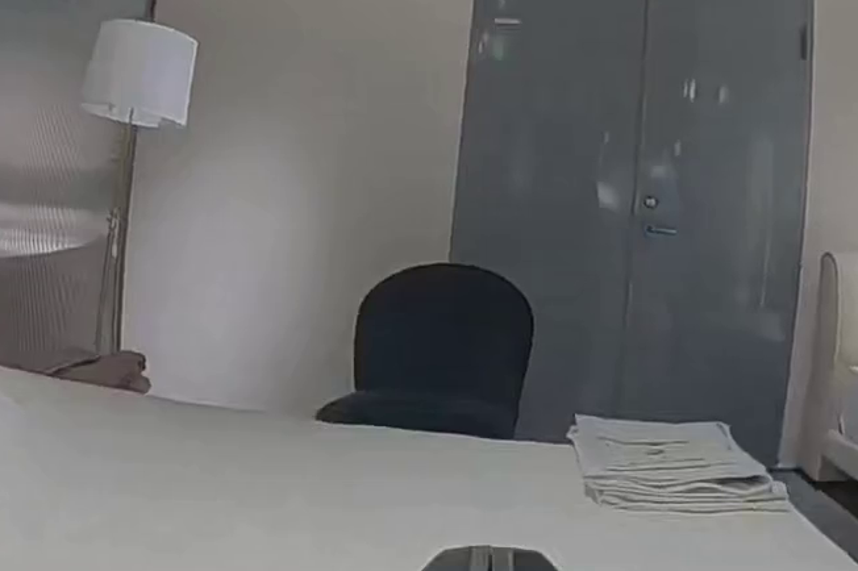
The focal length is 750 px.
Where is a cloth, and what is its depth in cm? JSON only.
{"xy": [637, 463], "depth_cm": 112.1}
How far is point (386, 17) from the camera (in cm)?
287.8
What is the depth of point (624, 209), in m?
2.926
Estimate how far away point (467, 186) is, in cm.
289.0
